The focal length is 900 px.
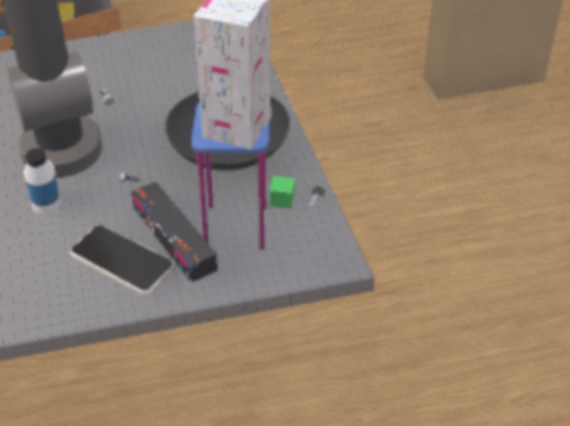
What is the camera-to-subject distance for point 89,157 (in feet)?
4.565

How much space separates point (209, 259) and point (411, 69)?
176.6cm

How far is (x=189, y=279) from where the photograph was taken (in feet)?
4.060

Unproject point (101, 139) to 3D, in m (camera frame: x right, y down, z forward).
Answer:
(-0.294, -0.118, 1.423)

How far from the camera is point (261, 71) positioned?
1.105 m

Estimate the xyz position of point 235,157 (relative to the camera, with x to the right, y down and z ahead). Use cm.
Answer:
(-7.8, -8.8, 142.4)

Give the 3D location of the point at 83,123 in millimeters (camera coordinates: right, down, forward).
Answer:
(-327, -146, 1436)

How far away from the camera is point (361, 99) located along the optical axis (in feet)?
8.974

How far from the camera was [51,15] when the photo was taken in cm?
125.6

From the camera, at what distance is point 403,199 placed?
7.945 ft

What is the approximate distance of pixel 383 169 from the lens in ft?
8.225

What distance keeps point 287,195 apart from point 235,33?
13.81 inches

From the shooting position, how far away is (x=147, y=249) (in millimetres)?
1271

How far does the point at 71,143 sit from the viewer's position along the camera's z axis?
138.5 centimetres
